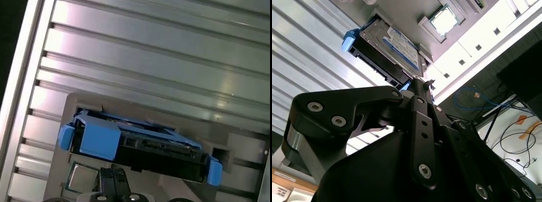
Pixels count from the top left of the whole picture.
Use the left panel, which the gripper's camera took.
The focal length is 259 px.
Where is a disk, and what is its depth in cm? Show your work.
Position in the image: (150, 147)
Endpoints: (62, 126), (222, 166)
Size in the image = √((222 − 62)² + (166 − 126)²) = 165 px
Actual size ≈ 11.5 cm
Distance = focal length × actual size / size in the image = 259 × 11.5 / 165 = 18.1 cm
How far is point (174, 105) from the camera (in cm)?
34.1
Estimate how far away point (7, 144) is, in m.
0.349
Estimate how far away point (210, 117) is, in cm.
33.9
